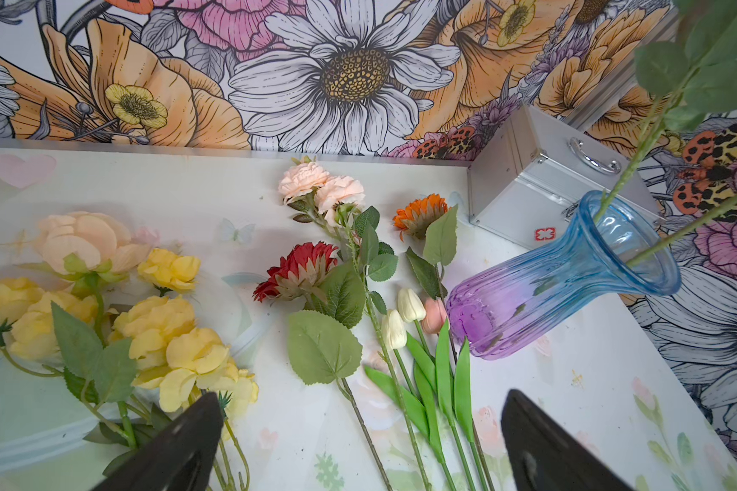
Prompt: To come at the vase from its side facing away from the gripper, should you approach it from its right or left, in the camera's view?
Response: right

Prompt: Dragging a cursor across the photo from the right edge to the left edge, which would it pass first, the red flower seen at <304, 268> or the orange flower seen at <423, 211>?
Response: the orange flower

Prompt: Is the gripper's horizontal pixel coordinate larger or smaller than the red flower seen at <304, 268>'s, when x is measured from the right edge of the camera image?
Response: smaller

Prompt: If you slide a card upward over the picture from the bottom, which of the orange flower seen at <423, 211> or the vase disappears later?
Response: the orange flower

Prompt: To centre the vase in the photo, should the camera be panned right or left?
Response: right

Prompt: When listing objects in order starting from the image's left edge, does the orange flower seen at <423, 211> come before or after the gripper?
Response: after

